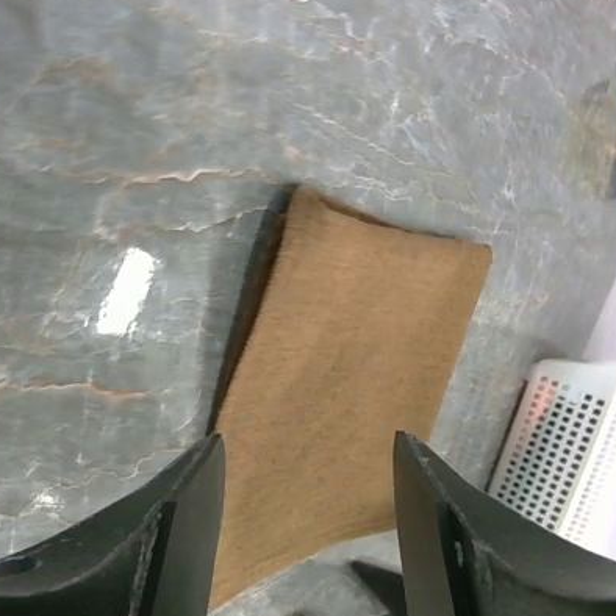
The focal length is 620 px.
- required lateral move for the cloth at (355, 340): Right.
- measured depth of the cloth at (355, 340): 377 millimeters.
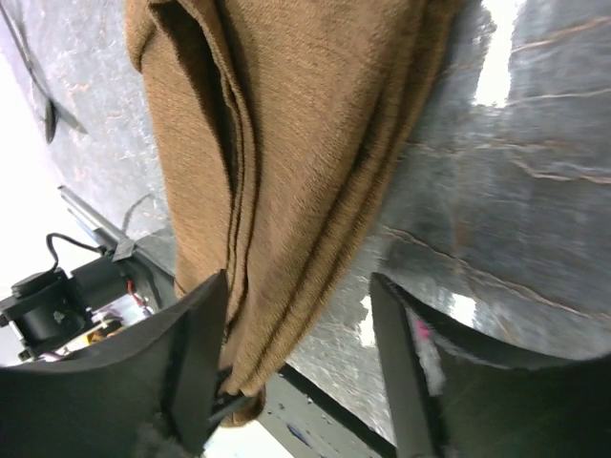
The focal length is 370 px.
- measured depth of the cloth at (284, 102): 142 millimeters.
